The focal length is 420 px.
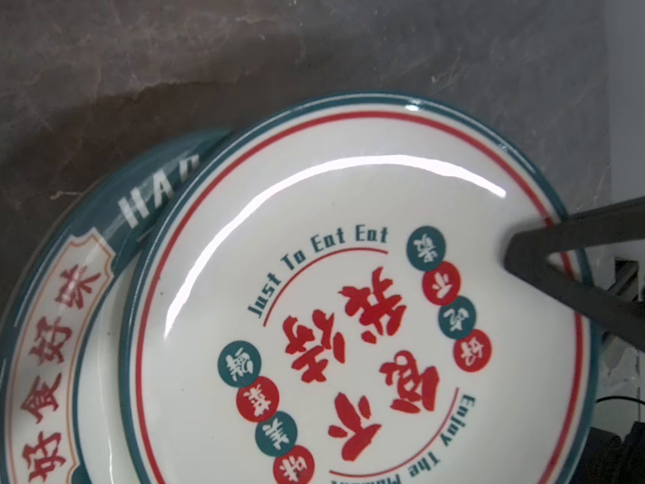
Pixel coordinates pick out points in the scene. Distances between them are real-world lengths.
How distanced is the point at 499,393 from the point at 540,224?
0.238 ft

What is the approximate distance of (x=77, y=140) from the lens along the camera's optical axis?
0.153 metres

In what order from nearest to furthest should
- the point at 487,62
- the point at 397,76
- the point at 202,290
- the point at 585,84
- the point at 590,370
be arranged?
the point at 202,290 < the point at 590,370 < the point at 397,76 < the point at 487,62 < the point at 585,84

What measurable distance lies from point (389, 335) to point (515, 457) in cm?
7.7

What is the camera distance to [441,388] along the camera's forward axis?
0.197m

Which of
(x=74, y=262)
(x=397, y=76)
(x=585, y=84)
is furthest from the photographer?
(x=585, y=84)

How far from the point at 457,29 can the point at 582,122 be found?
21.4 centimetres

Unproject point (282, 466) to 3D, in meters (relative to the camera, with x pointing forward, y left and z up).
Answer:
(0.165, 0.017, -0.088)

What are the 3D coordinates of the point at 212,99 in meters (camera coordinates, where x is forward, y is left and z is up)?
(0.193, 0.051, 0.059)

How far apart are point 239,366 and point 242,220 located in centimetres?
5.4

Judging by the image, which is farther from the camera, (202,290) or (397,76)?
(397,76)

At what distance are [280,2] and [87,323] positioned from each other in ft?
0.558

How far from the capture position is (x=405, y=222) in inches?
7.37

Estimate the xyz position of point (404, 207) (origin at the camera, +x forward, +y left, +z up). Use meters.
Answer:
(0.186, -0.032, 0.012)

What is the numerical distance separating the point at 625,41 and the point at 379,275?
483mm

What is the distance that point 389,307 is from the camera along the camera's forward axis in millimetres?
189

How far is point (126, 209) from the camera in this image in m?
0.137

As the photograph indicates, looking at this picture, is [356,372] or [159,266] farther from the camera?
[356,372]

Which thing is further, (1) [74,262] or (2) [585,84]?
(2) [585,84]

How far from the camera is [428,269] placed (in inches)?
7.64

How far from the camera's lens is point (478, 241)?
0.652 feet

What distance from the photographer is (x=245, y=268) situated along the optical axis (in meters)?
0.158

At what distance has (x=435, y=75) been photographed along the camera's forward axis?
306 mm
